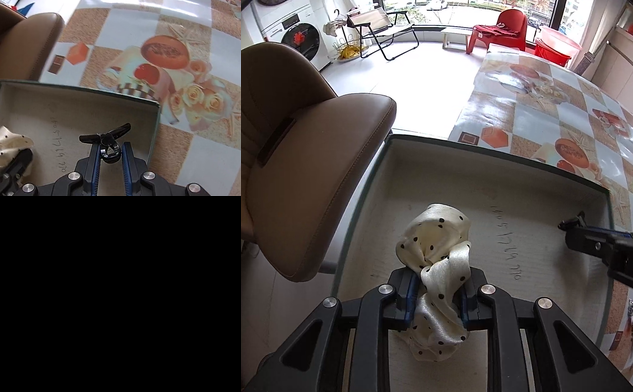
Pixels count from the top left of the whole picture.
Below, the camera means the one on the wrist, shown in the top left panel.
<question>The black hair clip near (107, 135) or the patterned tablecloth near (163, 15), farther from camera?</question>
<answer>patterned tablecloth</answer>
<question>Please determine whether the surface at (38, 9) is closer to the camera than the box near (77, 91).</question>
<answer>no</answer>
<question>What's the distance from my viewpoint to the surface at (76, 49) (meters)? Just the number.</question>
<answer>0.179</answer>
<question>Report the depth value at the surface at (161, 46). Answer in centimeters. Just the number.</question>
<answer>15.4</answer>
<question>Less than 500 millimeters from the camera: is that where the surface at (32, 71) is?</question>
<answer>yes</answer>
